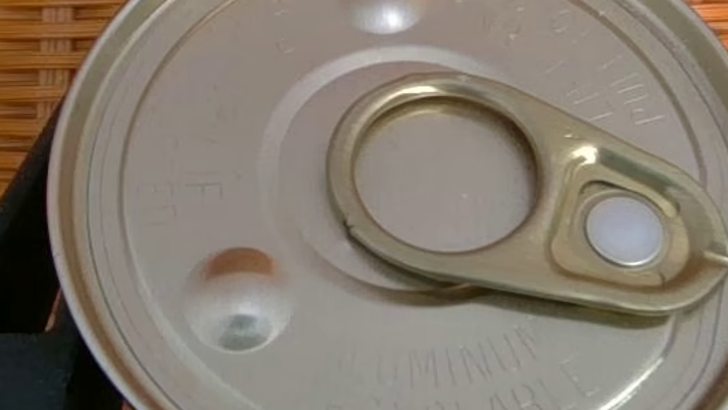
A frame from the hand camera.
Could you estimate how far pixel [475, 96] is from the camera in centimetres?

about 8.5 cm

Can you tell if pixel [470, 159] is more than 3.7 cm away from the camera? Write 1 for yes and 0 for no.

1

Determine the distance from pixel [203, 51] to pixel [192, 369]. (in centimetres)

about 3.1 cm

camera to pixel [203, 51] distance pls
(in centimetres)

about 8.6 cm

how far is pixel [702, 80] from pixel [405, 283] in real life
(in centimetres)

about 3.8 cm

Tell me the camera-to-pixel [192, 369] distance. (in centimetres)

about 7.7 cm

